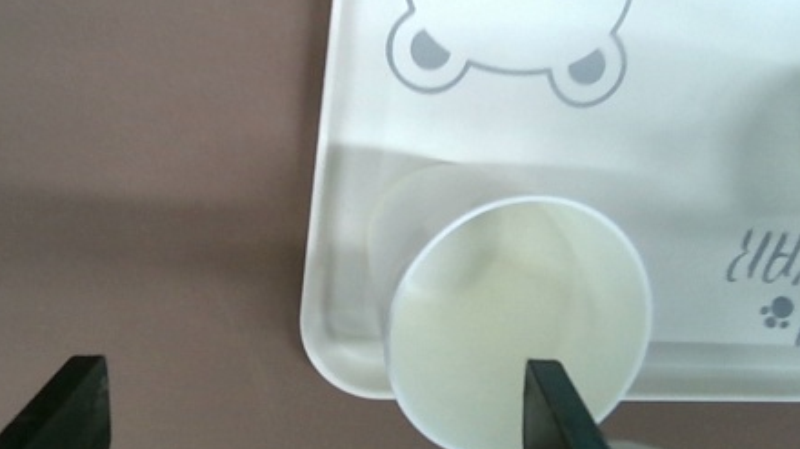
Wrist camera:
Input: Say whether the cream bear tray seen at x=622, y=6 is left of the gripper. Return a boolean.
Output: false
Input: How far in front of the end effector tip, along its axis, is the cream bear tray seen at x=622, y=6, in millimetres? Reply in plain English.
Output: The approach-axis offset between the TCP and the cream bear tray seen at x=622, y=6 is 109 millimetres.
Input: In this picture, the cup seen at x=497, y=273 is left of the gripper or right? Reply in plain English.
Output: With the gripper as reference, the cup seen at x=497, y=273 sits to the right.
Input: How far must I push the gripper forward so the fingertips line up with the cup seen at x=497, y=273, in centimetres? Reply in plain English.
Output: Only counting the approach direction, the cup seen at x=497, y=273 is forward of the fingertip plane by 10.8 centimetres.
